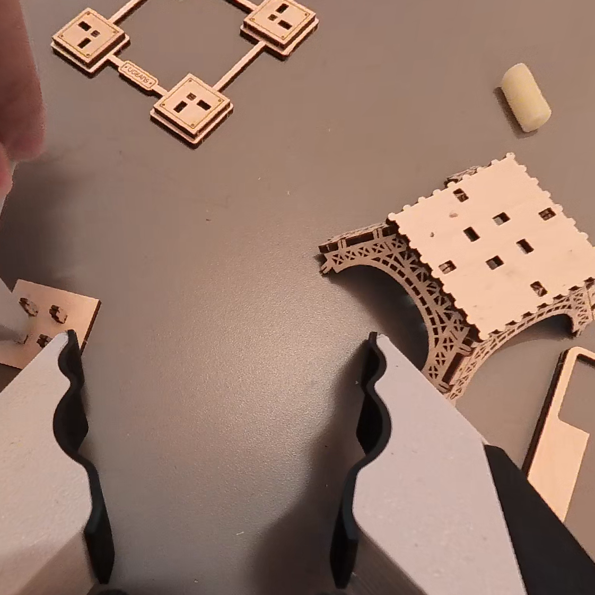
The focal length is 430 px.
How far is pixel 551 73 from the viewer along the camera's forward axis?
0.221 metres

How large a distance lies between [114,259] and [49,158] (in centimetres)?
5.4

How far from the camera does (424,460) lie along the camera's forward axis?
0.084m

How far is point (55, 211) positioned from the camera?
6.34 inches

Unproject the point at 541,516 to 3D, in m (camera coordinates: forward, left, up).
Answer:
(0.075, -0.040, -0.038)

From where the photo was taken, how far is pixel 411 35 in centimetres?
22.1

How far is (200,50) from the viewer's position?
8.03 inches

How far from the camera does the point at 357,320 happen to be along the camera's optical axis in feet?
0.526

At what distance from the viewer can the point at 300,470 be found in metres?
0.135

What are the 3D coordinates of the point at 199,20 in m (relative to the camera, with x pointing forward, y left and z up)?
(0.211, 0.048, 0.120)

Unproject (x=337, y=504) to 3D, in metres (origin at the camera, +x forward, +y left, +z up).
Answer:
(0.132, -0.012, -0.068)

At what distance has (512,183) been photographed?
0.154m

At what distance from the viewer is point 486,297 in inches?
5.34
